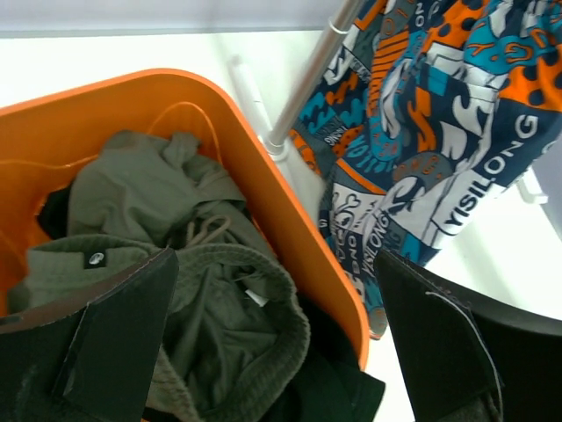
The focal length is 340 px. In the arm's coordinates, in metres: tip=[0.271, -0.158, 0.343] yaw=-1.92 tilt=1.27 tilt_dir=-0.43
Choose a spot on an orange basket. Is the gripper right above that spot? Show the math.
Orange basket: at (54, 134)
Going straight down, the gripper lands at: (219, 316)
Gap right in the picture ~ -0.190 m
Gap up in the picture ~ 0.170 m
Picture right, in the arm's axes = (cos(yaw), sin(yaw)) = (cos(-1.92), sin(-1.92)) = (-0.342, -0.940)
Picture up, in the arm's axes = (-sin(yaw), cos(yaw)) = (0.940, -0.342)
Move = gap right * picture right + gap up * picture up = -0.190 * (-0.342, -0.940) + 0.170 * (0.940, -0.342) = (0.225, 0.120) m
Goal = tip + move = (0.271, -0.158) + (0.225, 0.120) = (0.496, -0.038) m
Distance to move = sqrt(0.225**2 + 0.120**2) = 0.255 m
Lined up (within 0.02 m)? 0.255 >= 0.02, so no
